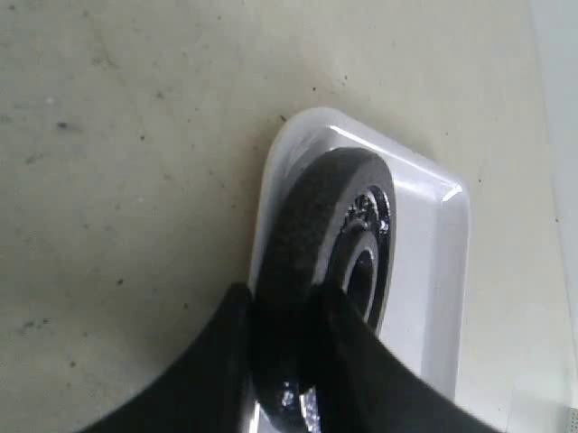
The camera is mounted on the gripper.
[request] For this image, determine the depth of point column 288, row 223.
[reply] 11.0 centimeters.
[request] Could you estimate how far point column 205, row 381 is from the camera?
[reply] 7.3 centimeters.
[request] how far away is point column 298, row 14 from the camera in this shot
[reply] 15.4 centimeters.
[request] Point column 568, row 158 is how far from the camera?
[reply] 57.4 centimeters.
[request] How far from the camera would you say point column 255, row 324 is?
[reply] 10.3 centimeters.
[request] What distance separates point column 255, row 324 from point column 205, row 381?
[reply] 3.1 centimeters.
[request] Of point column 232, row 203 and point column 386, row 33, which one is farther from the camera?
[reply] Point column 386, row 33.
